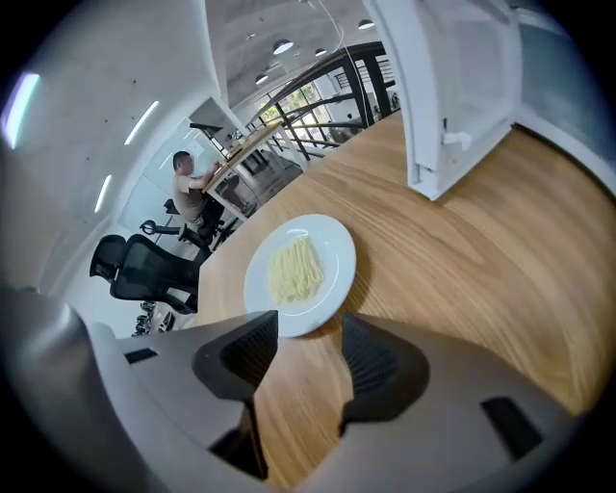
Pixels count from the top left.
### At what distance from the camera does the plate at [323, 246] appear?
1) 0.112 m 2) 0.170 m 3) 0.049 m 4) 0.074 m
2

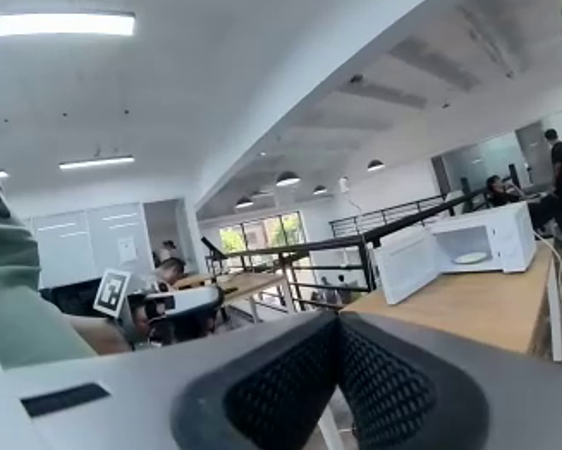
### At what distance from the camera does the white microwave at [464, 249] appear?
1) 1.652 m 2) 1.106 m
2

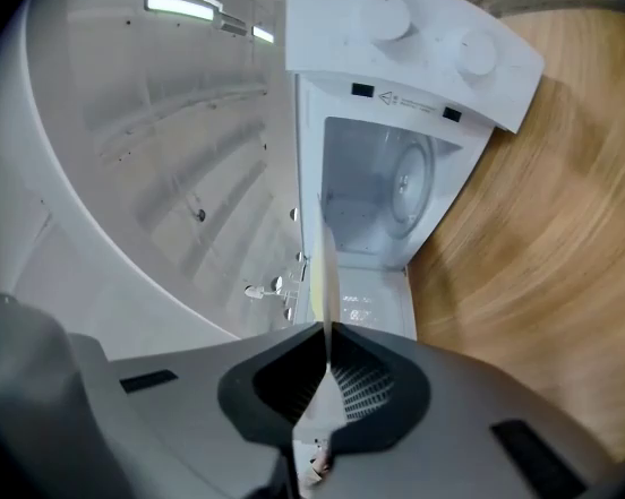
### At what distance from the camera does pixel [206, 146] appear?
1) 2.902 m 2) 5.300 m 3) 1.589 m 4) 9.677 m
1

